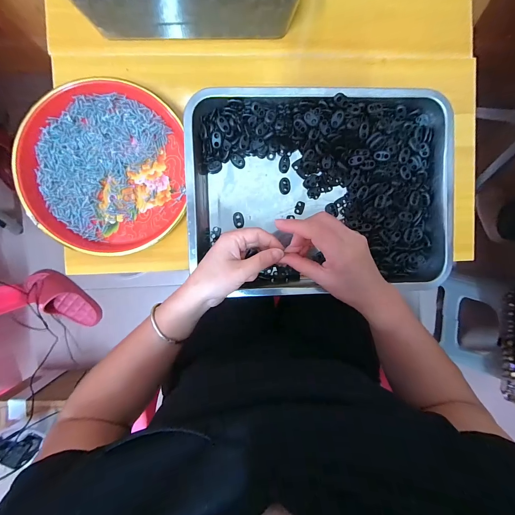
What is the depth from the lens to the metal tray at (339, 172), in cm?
35.4
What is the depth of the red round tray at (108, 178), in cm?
34.2
